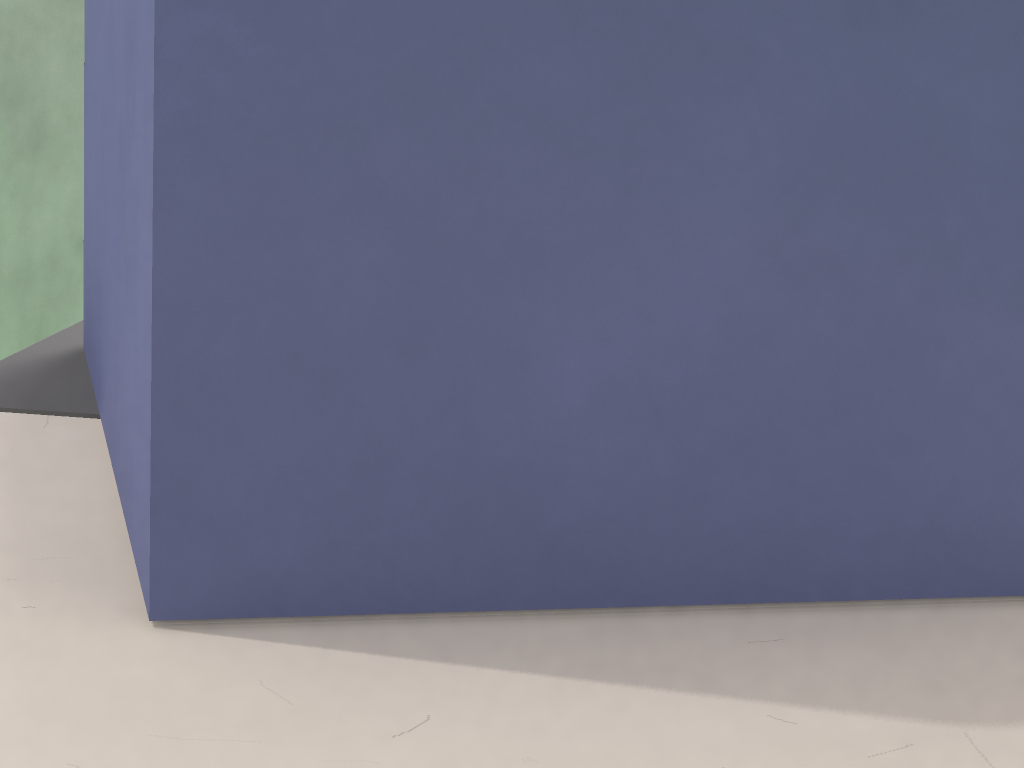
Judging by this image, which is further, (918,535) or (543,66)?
(918,535)

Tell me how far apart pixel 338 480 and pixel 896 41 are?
183 mm

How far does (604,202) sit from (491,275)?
35 millimetres

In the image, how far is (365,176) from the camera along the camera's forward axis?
0.57 metres

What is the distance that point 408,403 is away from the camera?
586 millimetres

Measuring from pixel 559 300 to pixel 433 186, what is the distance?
0.146 ft

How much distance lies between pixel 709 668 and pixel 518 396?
0.281 ft

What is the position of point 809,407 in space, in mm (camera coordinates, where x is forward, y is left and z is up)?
(610, -79, -6)

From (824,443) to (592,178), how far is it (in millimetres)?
97

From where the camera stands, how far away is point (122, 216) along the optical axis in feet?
2.23

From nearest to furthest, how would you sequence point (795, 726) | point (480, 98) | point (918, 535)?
1. point (795, 726)
2. point (480, 98)
3. point (918, 535)

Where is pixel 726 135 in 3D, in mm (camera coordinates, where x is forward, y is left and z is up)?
(590, -55, 64)

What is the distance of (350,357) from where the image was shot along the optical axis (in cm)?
58.0

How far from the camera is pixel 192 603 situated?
22.97 inches

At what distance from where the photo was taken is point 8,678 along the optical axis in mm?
539

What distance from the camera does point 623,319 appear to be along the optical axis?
594mm

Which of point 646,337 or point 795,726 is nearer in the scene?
point 795,726

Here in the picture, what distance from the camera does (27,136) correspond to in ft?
4.53

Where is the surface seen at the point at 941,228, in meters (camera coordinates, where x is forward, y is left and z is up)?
(0.609, -0.114, 0.041)

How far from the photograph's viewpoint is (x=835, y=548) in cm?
62.0

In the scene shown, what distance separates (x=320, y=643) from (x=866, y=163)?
18.8 centimetres

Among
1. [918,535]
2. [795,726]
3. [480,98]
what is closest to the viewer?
[795,726]

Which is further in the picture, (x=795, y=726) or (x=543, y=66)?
(x=543, y=66)
